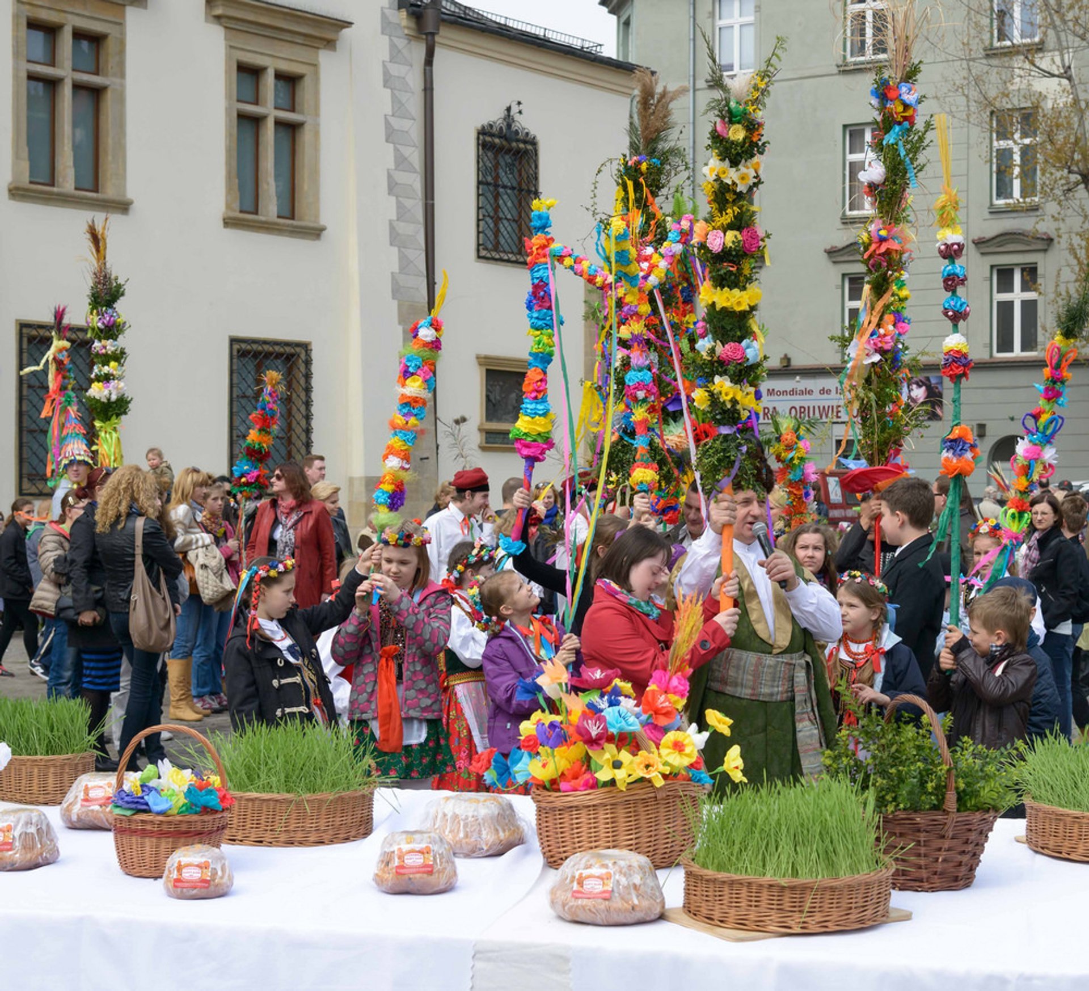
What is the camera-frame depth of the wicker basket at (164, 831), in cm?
327.3
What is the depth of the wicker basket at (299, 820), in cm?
356.2
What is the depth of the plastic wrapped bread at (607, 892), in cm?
282.2
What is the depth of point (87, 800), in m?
3.766
